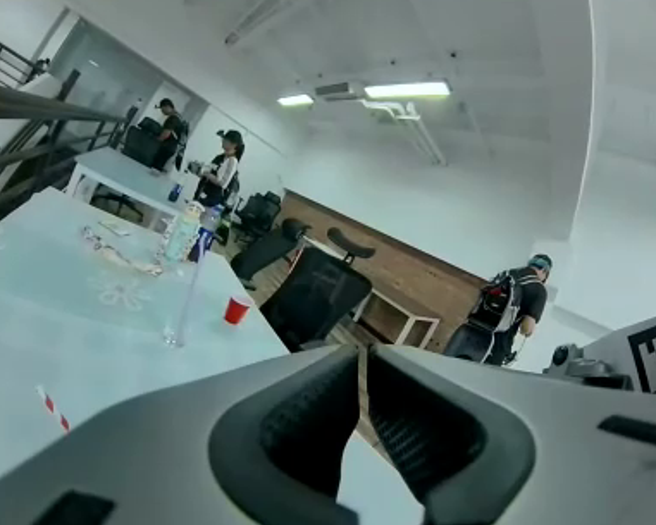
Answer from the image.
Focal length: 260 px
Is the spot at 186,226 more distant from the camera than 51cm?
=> yes
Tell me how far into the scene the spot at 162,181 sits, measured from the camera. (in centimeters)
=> Approximately 224.1cm.
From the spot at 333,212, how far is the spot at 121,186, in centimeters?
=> Estimated: 406.5cm.
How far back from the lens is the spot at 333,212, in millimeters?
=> 5212mm, roughly.
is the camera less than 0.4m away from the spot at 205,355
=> no
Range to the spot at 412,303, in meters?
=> Roughly 3.434m.
